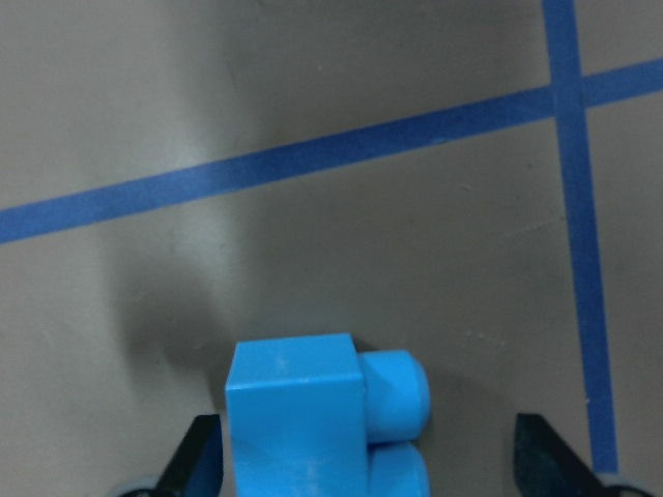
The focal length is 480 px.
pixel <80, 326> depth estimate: 152mm.
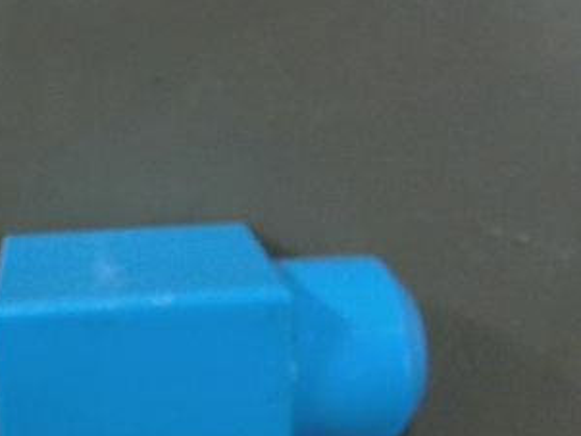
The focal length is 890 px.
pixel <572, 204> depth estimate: 151mm.
